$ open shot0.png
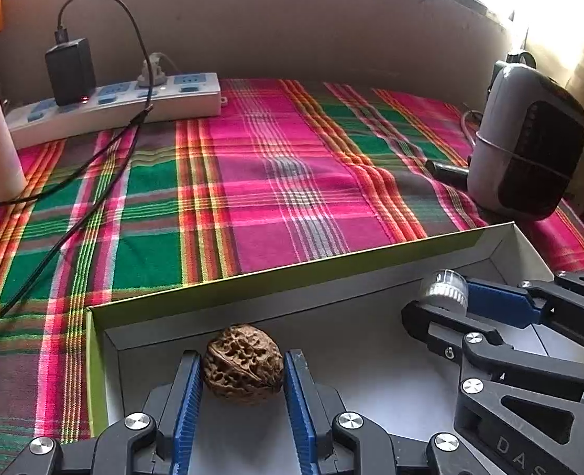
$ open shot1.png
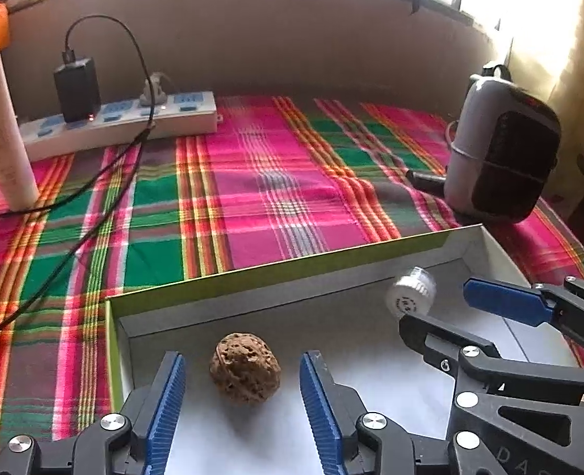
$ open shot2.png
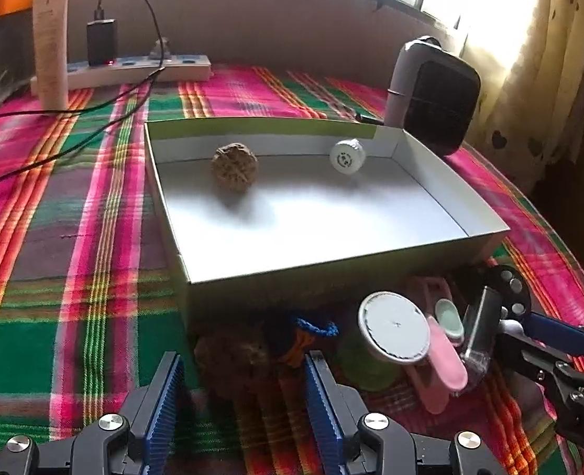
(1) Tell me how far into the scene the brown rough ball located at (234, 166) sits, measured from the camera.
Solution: 19.6 cm.
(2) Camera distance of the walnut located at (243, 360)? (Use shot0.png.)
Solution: 10.1 cm.
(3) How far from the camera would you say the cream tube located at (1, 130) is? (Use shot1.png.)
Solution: 16.2 cm.
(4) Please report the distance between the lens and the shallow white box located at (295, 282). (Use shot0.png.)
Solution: 13.4 cm.
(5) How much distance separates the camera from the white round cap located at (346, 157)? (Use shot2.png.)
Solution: 25.5 cm.
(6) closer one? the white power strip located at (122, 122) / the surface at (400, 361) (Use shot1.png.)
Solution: The surface at (400, 361).
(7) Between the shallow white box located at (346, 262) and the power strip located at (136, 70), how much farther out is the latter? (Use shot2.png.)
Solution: 21.2 cm.
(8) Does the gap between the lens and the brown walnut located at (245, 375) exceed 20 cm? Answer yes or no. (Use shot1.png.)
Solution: No.
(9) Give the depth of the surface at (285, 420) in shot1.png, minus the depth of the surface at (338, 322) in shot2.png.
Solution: -2.4 cm.
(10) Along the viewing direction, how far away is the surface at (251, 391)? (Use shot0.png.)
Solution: 9.7 cm.
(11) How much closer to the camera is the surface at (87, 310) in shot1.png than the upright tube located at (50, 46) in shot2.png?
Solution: 6.4 cm.
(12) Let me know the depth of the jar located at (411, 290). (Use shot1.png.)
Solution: 16.5 cm.
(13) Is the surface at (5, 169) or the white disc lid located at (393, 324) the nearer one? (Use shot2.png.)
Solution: The white disc lid located at (393, 324).
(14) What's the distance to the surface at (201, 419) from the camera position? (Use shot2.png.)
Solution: 10.4 cm.
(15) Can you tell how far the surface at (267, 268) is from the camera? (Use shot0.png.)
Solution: 16.7 cm.
